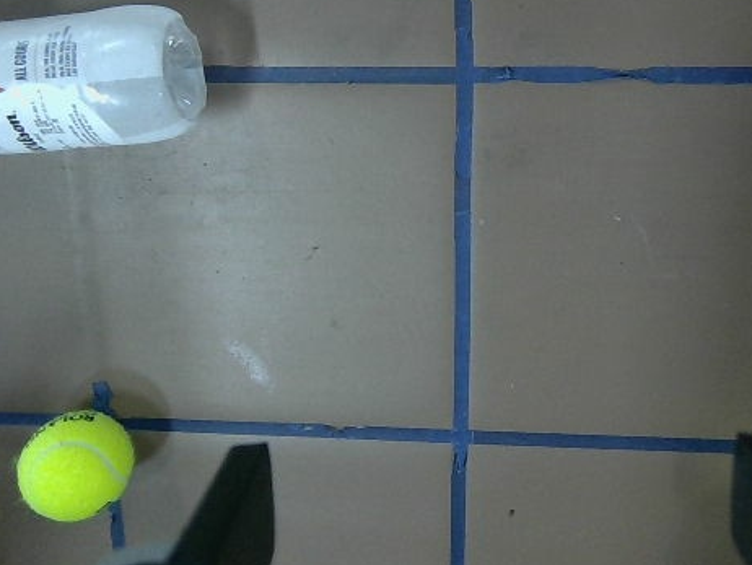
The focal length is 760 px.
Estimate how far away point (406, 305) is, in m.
0.483
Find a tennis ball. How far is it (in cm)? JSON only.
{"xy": [74, 468], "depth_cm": 46.4}
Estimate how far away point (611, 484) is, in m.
0.502
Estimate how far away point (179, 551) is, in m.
0.111
